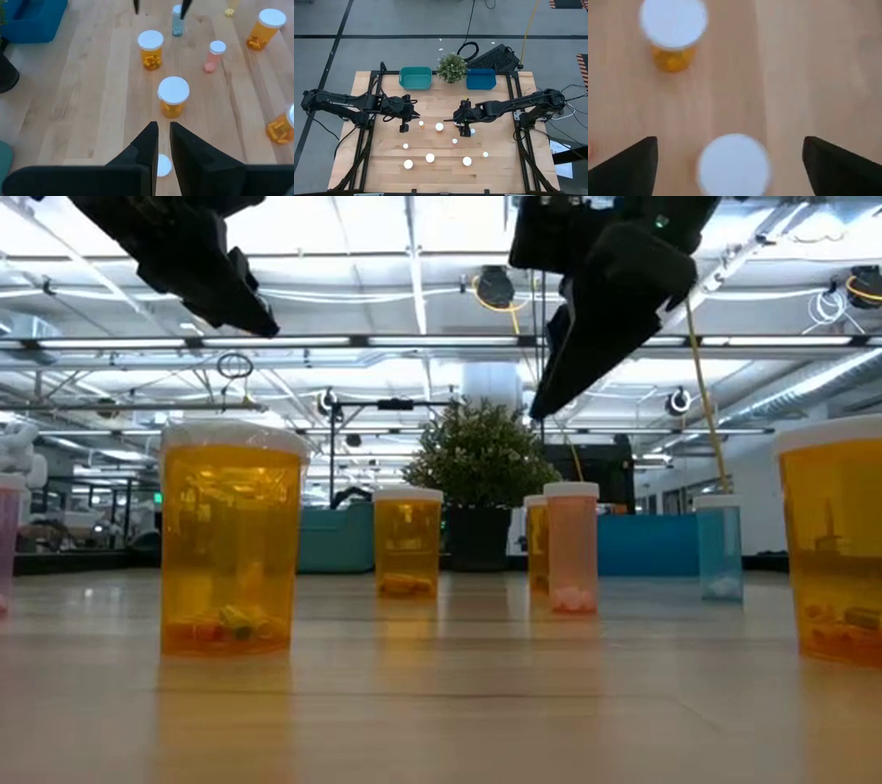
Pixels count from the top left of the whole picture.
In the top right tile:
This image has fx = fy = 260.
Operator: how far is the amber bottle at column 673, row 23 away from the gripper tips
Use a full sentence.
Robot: The separation between the fingertips and the amber bottle at column 673, row 23 measures 10.1 centimeters.
